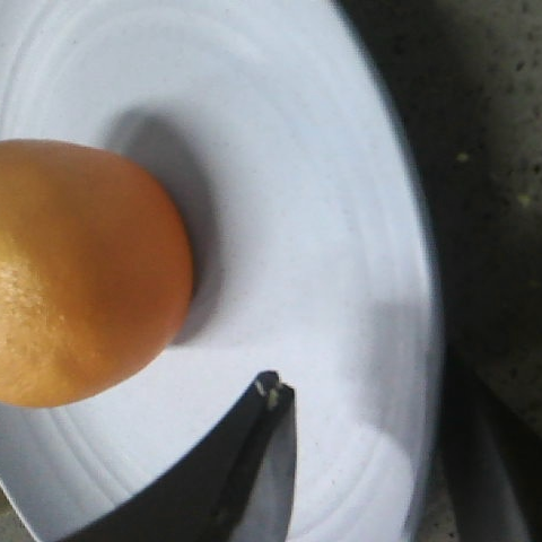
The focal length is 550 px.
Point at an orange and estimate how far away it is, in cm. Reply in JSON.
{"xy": [93, 260], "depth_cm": 13.4}
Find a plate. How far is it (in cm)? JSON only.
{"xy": [251, 102], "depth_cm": 14.8}
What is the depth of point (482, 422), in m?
0.088
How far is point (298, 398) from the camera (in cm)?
15.9
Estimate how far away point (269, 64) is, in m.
0.139
